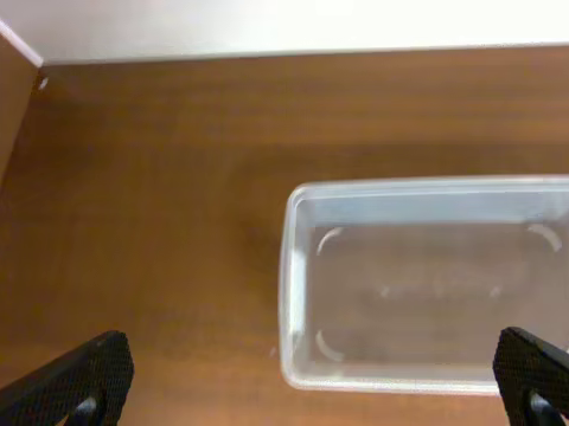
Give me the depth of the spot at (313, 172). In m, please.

0.50 meters

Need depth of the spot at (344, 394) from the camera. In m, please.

0.41 meters

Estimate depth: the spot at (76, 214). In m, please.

0.55 meters

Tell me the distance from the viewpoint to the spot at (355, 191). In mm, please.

375 millimeters

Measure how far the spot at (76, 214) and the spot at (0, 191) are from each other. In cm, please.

13 centimeters

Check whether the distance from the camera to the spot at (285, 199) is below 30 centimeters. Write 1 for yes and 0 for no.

0

